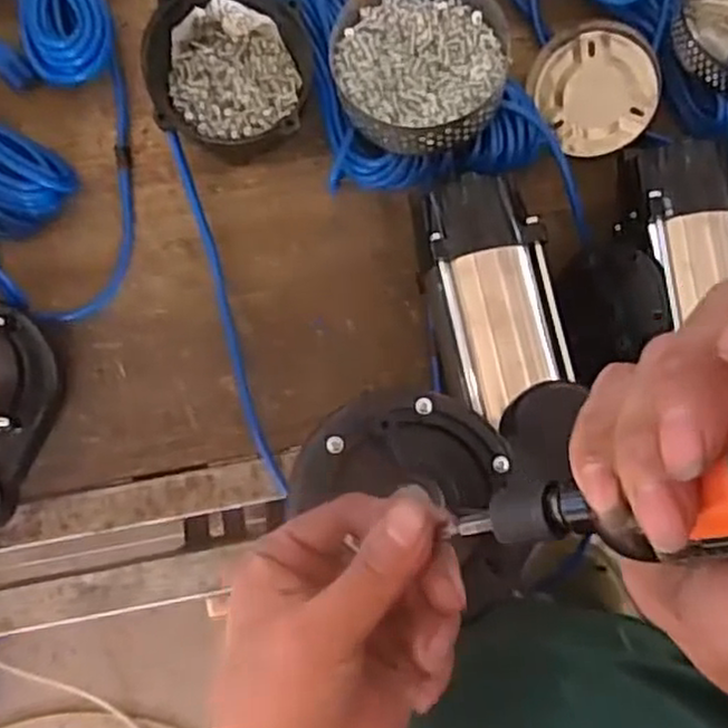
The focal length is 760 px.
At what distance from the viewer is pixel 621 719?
0.350 meters

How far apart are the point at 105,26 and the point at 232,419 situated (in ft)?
1.133

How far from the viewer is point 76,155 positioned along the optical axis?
66.7 cm

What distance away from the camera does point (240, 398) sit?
0.620 meters

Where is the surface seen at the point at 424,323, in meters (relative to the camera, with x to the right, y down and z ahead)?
(0.053, -0.034, 0.623)

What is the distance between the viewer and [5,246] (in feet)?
2.157

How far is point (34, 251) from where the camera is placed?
65.8 cm

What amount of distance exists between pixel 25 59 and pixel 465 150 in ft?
1.220

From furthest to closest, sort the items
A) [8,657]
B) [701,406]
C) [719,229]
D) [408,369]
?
[8,657] → [408,369] → [719,229] → [701,406]

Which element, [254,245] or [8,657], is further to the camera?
[8,657]

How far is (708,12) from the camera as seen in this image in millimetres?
599

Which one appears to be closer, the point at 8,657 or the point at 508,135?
the point at 508,135

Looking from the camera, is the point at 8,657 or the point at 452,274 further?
the point at 8,657

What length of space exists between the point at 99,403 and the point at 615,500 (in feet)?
1.739

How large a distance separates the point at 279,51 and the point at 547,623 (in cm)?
49.8

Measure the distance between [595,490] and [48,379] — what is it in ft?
1.592

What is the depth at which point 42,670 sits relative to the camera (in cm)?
144.7

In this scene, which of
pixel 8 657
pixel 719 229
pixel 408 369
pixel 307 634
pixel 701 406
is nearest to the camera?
pixel 701 406

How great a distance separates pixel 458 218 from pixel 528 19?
234 millimetres

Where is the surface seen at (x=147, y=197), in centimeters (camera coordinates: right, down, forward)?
(-17.9, -14.2, 65.5)

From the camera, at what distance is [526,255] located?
56.0cm

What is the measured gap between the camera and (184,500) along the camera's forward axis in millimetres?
625

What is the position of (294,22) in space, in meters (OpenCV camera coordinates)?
(-0.053, -0.271, 0.604)
